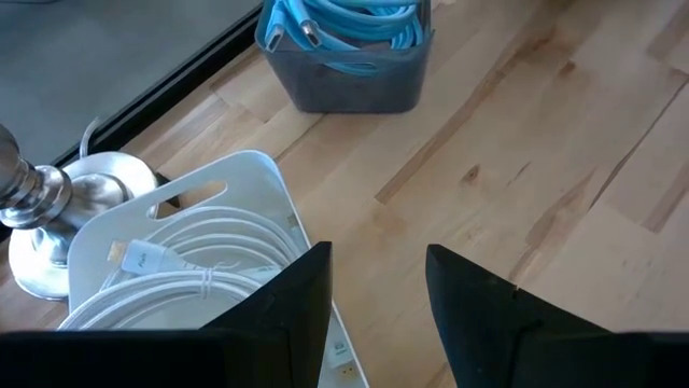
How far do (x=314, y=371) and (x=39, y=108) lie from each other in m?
2.211

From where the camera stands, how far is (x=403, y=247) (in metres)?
0.269

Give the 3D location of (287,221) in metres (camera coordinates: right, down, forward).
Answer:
(-0.044, 0.018, 0.261)

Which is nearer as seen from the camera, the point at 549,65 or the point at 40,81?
the point at 549,65

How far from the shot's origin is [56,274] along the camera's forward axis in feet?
0.848

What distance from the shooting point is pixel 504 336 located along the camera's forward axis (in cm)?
6.2

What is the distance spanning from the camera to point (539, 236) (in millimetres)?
259

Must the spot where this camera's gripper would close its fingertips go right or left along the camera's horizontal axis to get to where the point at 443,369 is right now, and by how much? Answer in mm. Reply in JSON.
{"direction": "right", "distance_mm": 53}

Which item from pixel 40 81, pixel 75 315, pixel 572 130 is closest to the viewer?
pixel 75 315

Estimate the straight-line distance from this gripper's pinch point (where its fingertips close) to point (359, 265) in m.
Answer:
0.162

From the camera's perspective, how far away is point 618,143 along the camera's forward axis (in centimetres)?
28.2

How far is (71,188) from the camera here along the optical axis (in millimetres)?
248

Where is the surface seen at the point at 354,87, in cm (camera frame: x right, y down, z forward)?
(0.6, -9.1, 29.0)

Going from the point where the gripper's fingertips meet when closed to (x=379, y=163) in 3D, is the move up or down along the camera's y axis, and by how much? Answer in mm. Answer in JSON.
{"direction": "up", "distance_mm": 48}

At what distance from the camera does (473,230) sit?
26.8cm

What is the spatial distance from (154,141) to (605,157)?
40.7cm

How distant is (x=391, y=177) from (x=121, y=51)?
6.628 feet

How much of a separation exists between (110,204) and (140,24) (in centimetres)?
203.0

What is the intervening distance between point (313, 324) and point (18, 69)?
2512 mm

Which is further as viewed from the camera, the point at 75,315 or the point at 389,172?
the point at 389,172

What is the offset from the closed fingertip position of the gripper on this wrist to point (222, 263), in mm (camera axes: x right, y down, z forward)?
(-94, 25, 123)

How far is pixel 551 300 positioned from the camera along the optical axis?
24.0 cm

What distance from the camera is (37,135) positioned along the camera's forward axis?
5.205 feet

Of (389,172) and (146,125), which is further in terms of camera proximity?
(146,125)

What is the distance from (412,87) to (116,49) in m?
2.037

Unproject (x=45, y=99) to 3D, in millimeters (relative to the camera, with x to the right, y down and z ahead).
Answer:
(-1469, -474, 1679)

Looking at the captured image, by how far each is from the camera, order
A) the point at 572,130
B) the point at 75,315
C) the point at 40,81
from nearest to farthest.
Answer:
the point at 75,315 → the point at 572,130 → the point at 40,81
